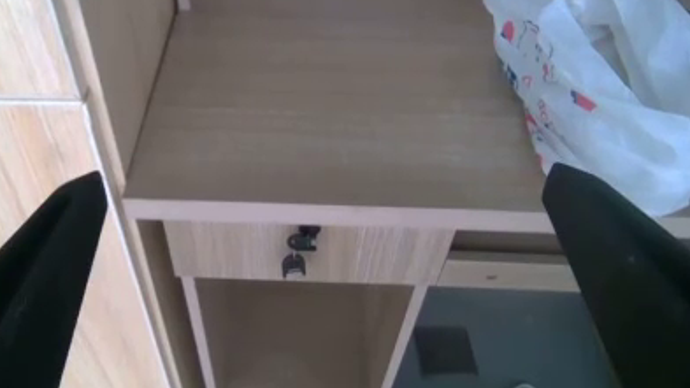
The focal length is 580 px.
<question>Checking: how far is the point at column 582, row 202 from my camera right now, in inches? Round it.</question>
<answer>It's about 5 inches away.</answer>
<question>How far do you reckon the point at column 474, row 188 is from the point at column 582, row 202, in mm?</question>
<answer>444 millimetres or so.</answer>
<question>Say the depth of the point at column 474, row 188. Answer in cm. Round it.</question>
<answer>It's 56 centimetres away.</answer>
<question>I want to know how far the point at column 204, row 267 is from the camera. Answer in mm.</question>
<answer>The point at column 204, row 267 sits about 614 millimetres away.</answer>
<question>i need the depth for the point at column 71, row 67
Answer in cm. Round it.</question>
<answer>That's 41 centimetres.</answer>
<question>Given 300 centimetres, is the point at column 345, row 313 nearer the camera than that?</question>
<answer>yes</answer>
